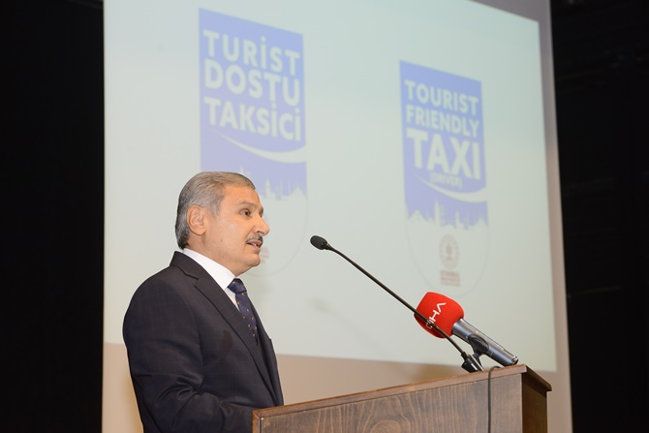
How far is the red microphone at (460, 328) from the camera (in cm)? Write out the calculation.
Opposite edges: (416, 308), (518, 359)
Actual size parallel to the image plane ≈ 26.4 cm
Size in pixels = √((518 - 416)² + (359 - 308)²) = 114 px
Focal length ≈ 1620 px
Depth = focal length × actual size / size in pixels = 1620 × 26.4 / 114 = 375.2 cm
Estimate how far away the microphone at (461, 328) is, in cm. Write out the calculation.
Opposite edges: (419, 303), (517, 363)
Actual size parallel to the image plane ≈ 26.6 cm
Size in pixels = √((517 - 419)² + (363 - 303)²) = 115 px
Depth = focal length × actual size / size in pixels = 1620 × 26.6 / 115 = 374.7 cm
